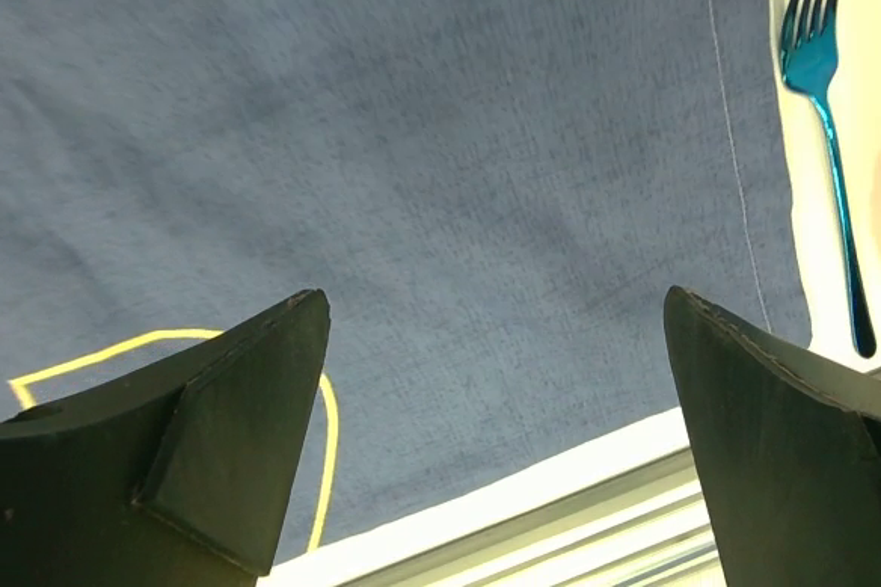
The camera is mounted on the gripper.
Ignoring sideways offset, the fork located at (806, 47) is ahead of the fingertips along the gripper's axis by 0.119m.
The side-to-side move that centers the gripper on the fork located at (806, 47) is 0.121m right.
